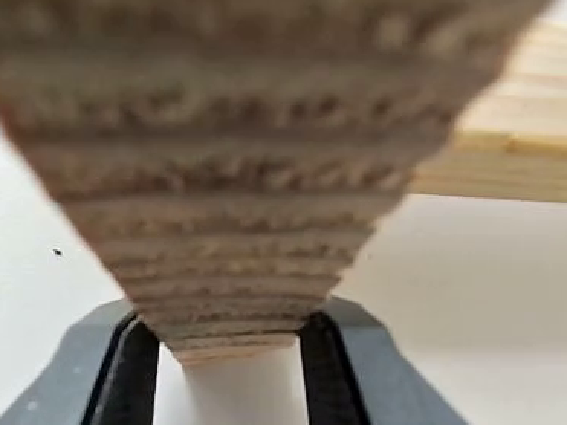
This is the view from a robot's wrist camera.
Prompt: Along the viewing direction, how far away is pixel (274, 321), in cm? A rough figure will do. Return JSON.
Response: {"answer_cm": 9}

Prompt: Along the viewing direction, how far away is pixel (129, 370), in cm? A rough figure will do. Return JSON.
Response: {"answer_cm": 7}

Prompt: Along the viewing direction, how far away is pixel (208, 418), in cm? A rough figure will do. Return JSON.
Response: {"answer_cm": 10}

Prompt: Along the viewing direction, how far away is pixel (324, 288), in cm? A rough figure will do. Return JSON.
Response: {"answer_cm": 7}

